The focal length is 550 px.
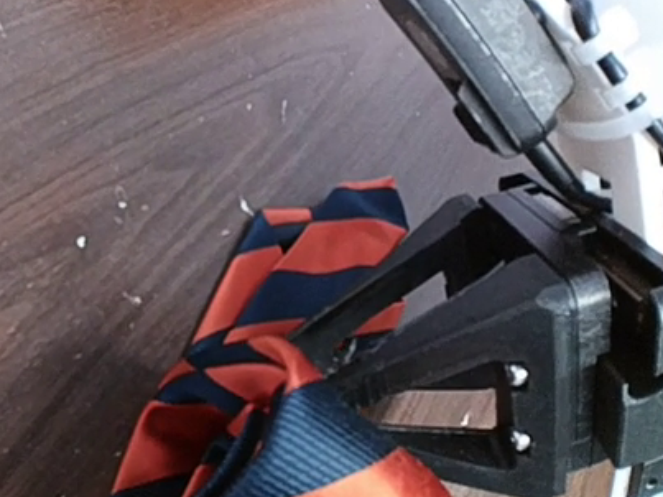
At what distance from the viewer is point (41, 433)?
0.128m

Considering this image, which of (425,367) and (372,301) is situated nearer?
(425,367)

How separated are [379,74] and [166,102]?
0.147 metres

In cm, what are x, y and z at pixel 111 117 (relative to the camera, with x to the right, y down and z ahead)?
(-8.1, -5.0, 19.1)

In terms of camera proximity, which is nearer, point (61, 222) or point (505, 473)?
point (505, 473)

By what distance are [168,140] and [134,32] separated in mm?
62

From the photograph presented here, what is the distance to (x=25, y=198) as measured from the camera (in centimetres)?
15.7

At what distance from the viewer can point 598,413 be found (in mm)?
120

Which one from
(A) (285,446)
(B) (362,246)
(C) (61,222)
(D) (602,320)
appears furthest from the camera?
(B) (362,246)

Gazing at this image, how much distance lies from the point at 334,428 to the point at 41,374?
90 mm

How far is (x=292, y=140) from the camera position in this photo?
24.3 cm

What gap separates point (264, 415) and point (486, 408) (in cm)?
16.3

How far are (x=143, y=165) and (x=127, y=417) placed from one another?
0.091 meters

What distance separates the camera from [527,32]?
0.108 meters

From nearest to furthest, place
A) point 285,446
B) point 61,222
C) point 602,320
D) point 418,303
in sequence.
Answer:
point 285,446
point 602,320
point 61,222
point 418,303

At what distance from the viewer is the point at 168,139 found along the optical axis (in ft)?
0.664

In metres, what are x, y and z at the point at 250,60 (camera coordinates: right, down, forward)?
(-0.038, -0.091, 0.254)

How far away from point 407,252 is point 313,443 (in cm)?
8.3

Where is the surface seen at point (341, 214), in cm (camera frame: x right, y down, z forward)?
(0.4, -1.3, 22.0)

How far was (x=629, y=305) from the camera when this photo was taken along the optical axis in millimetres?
110

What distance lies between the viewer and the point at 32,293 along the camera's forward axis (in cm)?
14.5

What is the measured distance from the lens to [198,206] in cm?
19.6

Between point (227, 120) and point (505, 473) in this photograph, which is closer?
point (505, 473)
